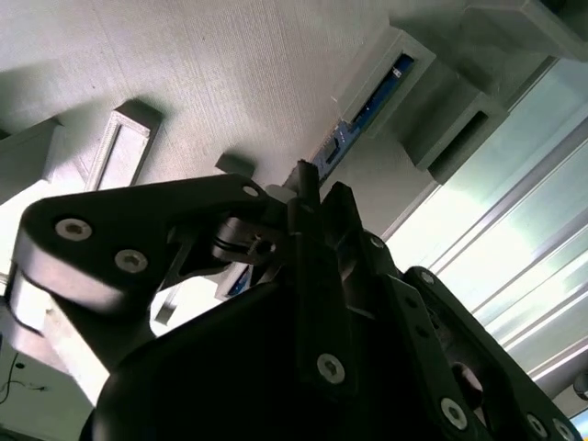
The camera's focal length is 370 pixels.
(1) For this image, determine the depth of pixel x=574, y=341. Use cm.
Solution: 23.0 centimeters
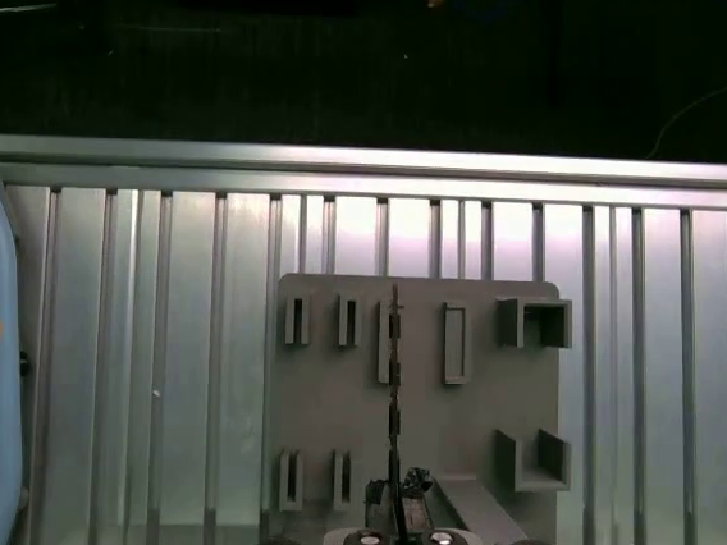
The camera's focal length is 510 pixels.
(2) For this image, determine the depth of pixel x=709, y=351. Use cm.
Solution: 38.7 centimeters
